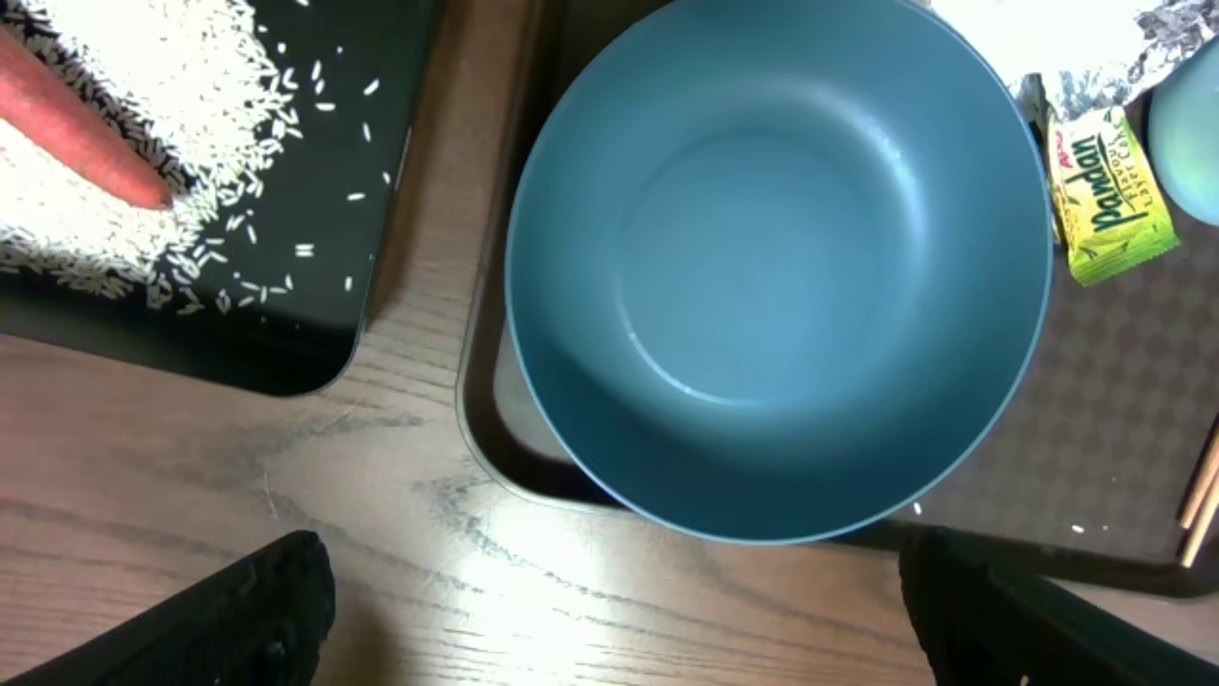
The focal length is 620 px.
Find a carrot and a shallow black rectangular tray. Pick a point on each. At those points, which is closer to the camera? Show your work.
Carrot: pixel (44, 111), depth ~ 20.7 cm
Shallow black rectangular tray: pixel (1052, 477), depth ~ 30.2 cm
Comparison: 20.7 < 30.2
Closer to the camera: carrot
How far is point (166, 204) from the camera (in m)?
0.229
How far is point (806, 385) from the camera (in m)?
0.275
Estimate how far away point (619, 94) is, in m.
0.219
